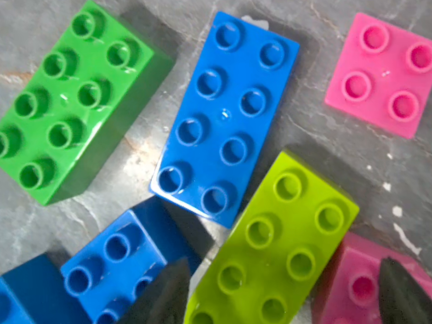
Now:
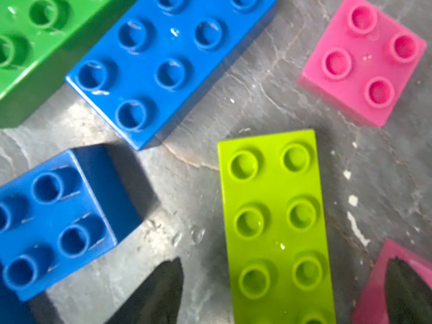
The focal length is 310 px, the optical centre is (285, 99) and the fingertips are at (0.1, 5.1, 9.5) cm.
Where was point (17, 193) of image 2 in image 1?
[92, 254]
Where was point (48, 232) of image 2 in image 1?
[123, 286]
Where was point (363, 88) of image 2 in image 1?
[387, 105]
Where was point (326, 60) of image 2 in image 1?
[345, 85]
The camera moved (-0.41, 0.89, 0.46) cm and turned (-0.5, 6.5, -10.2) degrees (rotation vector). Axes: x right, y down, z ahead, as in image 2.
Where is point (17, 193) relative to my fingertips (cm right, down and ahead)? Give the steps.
Match in image 1: (92, 254)
Lens distortion: small, but non-square pixels can throw off triangulation
Estimated depth ≈ 9.2 cm
Right of the camera ≈ -8.0 cm
Down from the camera ≈ 2.6 cm
Offset = (right, down, depth) - fingertips = (-8.0, 2.6, 9.2) - (0.1, 5.1, 9.5) = (-8.1, -2.5, -0.3) cm
Between the fingers? no
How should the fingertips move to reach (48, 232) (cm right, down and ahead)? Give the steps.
Match in image 1: (123, 286)
Lens distortion: small, but non-square pixels can throw off triangulation
Estimated depth ≈ 9.2 cm
Right of the camera ≈ -7.1 cm
Down from the camera ≈ 3.7 cm
Offset = (right, down, depth) - fingertips = (-7.1, 3.7, 9.2) - (0.1, 5.1, 9.5) = (-7.2, -1.4, -0.3) cm
Between the fingers? no
